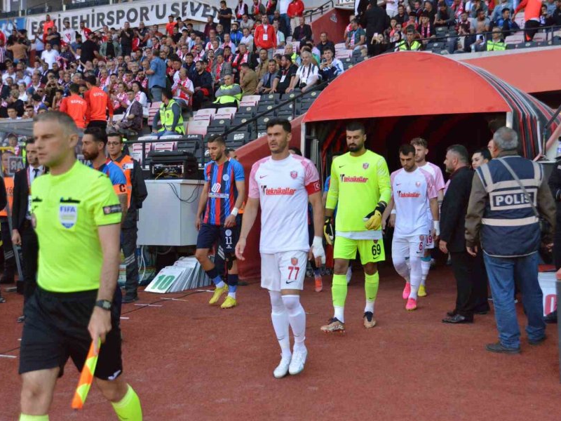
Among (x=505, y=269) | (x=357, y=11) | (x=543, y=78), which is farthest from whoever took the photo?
(x=357, y=11)

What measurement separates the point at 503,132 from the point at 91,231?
3.91m

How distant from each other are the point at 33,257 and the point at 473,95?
598cm

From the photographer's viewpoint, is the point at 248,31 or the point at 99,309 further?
the point at 248,31

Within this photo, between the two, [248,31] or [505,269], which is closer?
[505,269]

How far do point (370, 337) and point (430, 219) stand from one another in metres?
2.57

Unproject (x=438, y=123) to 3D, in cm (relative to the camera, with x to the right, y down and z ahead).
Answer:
(305, -168, 1365)

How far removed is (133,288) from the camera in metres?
9.05

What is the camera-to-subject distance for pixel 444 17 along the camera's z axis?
17878 millimetres

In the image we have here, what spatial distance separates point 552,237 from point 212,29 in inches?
647

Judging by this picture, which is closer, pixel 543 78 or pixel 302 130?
pixel 302 130

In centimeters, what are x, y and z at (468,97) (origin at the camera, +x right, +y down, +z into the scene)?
(252, -150, 946)

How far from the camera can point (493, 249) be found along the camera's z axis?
19.7 ft

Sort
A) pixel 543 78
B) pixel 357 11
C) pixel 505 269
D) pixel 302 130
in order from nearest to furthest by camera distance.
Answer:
pixel 505 269 → pixel 302 130 → pixel 543 78 → pixel 357 11

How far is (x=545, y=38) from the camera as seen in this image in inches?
622

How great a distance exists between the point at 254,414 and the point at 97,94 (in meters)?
9.64

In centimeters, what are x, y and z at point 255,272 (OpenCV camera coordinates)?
(-38, 94, 1081)

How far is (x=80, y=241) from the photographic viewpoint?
3603 millimetres

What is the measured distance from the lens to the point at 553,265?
7660mm

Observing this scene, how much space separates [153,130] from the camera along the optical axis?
53.7 feet

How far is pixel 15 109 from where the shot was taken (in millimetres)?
20647

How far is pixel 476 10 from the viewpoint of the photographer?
56.3ft

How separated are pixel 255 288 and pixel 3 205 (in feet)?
11.5
